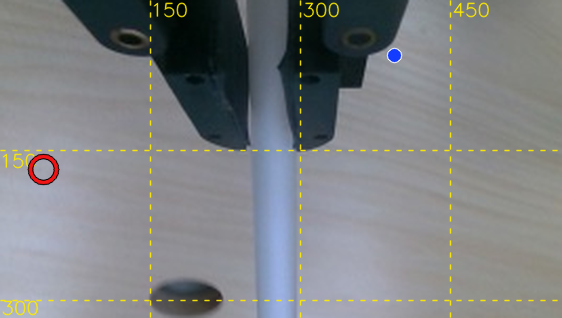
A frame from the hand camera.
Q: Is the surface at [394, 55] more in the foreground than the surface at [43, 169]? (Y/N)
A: Y
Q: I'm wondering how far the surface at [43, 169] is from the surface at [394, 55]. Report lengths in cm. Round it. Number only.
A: 18
